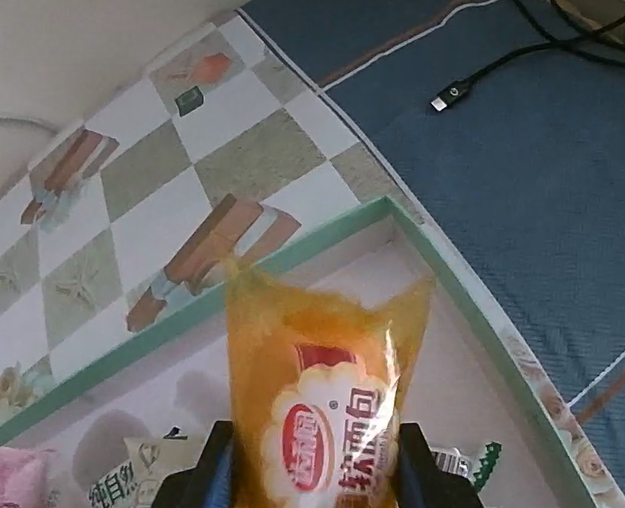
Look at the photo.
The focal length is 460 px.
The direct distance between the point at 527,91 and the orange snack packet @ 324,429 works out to 23 centimetres.
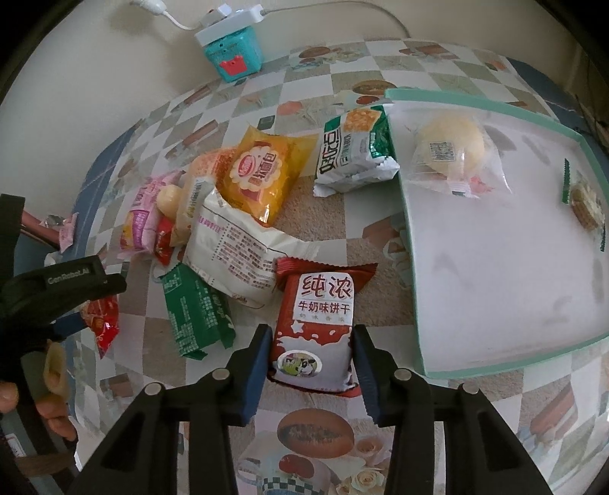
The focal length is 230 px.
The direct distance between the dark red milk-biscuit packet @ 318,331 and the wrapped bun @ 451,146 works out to 14 centimetres.
